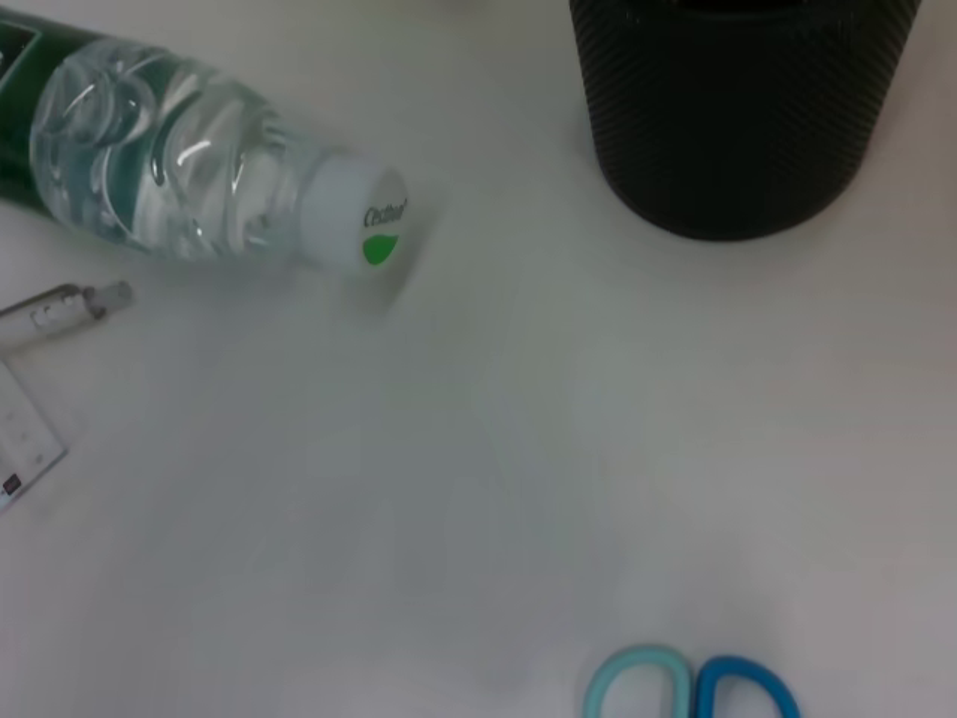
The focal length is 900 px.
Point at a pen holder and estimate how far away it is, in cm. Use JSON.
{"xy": [736, 108], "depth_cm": 19.5}
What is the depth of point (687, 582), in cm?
23.5
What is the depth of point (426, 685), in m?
0.241
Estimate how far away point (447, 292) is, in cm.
27.2
